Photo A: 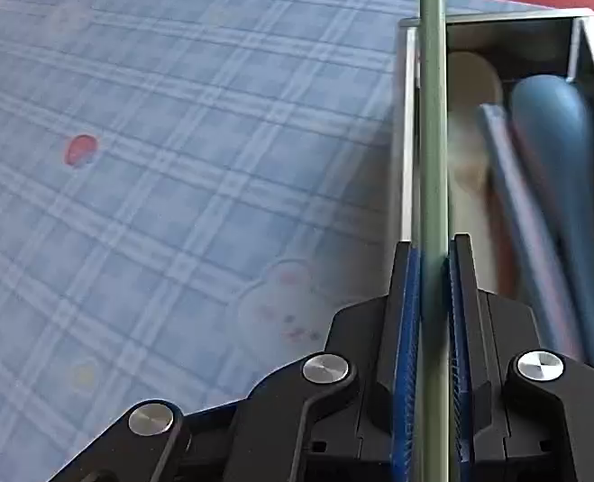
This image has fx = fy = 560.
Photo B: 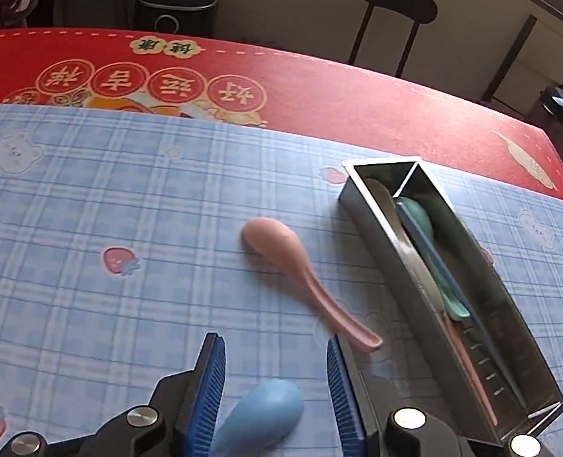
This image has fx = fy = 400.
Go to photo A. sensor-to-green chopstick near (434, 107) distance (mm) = 133
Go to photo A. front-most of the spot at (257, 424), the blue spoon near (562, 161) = spot at (257, 424)
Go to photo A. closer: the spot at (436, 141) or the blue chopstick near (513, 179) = spot at (436, 141)
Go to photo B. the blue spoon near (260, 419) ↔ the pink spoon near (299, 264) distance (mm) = 124
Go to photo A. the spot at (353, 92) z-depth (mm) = 290
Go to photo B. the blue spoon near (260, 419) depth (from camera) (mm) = 222
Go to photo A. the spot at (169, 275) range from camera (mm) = 263
